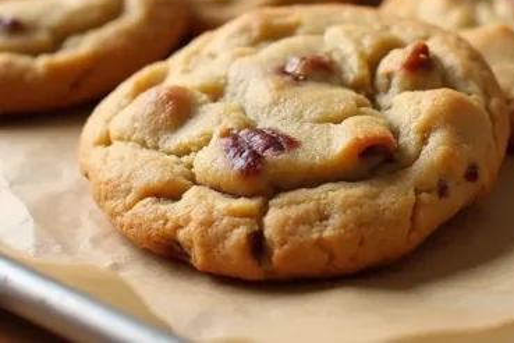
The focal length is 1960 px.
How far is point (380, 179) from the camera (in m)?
0.38
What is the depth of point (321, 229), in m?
0.37
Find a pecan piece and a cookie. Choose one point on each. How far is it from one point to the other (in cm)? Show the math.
Pecan piece: pixel (257, 148), depth ≈ 37.7 cm
Cookie: pixel (297, 142), depth ≈ 37.9 cm
Difference in the image plane ≈ 0.8 cm
Depth difference = 37.9 - 37.7 = 0.2 cm
Total distance = √(difference in the image plane² + depth difference²) = √(0.8² + 0.2²) = 0.8 cm
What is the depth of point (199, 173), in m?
0.38
